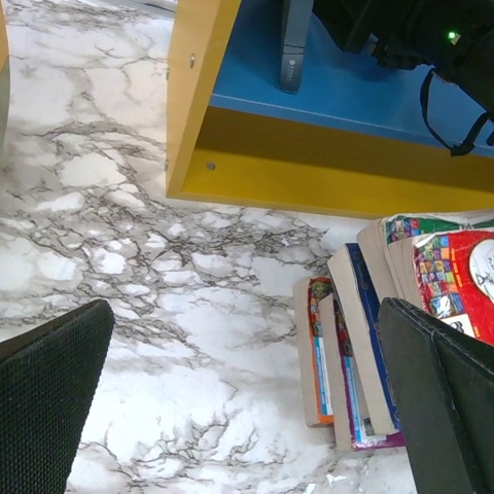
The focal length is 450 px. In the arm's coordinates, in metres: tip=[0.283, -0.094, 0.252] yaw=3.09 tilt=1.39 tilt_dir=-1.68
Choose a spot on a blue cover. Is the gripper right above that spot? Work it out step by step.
Blue cover: at (360, 272)
Spot straight below the gripper: (156, 418)
Offset right in the image ≈ 0.134 m
Offset up in the image ≈ 0.100 m
Image right, in the arm's axes = (cos(yaw), sin(yaw)) = (cos(3.09), sin(3.09)) = (-0.999, 0.052)
Image up, in the arm's axes = (-sin(yaw), cos(yaw)) = (-0.052, -0.999)
Move = offset right × image right + offset up × image up = 0.134 × (-0.999, 0.052) + 0.100 × (-0.052, -0.999) = (-0.139, -0.093) m
Goal = tip + move = (0.283, -0.094) + (-0.139, -0.093) = (0.144, -0.187) m
Distance to move = √((-0.139)² + (-0.093)²) = 0.167 m
Lined up (within 0.02 m)? 0.167 ≥ 0.02, so no
